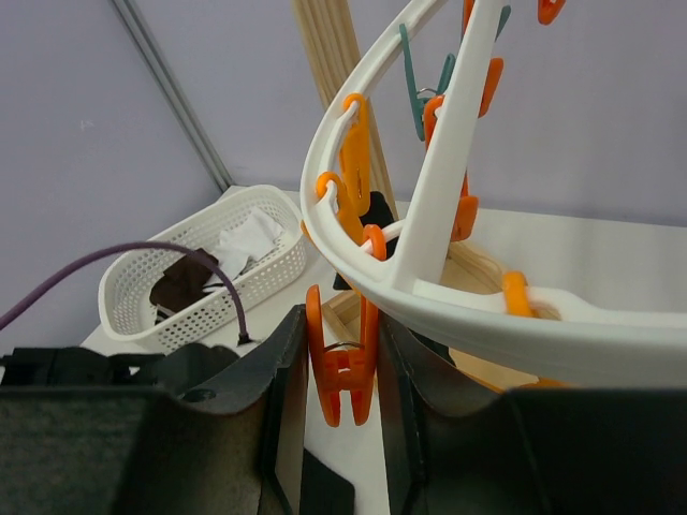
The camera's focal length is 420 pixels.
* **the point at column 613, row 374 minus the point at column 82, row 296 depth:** -710 mm
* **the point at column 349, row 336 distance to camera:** 575 mm
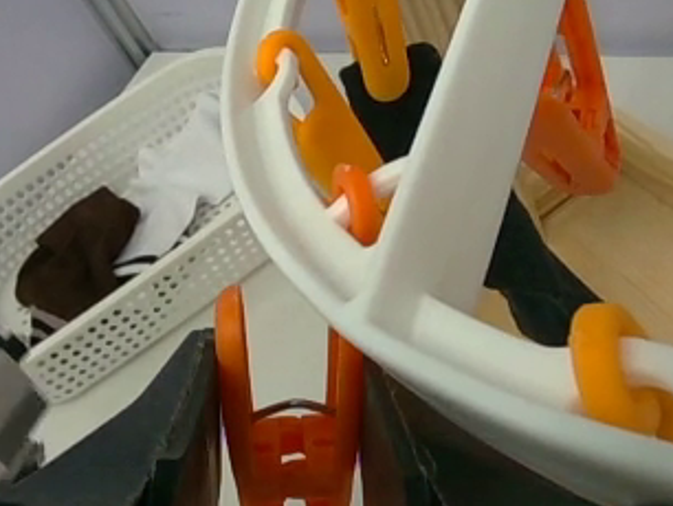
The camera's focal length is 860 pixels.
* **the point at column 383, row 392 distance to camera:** 114 mm
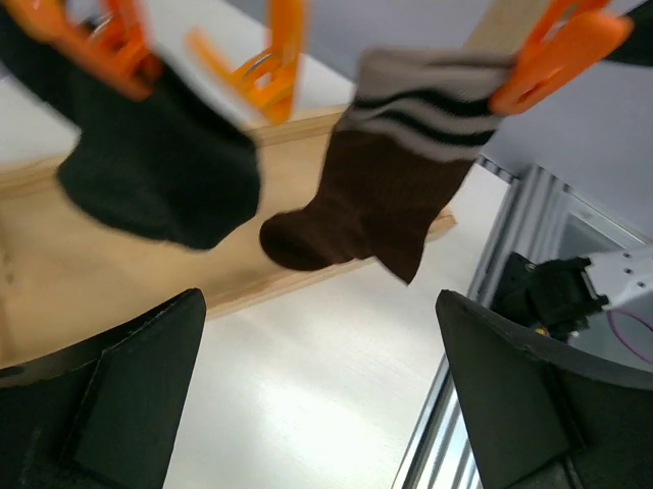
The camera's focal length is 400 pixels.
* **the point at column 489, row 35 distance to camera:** 393 mm
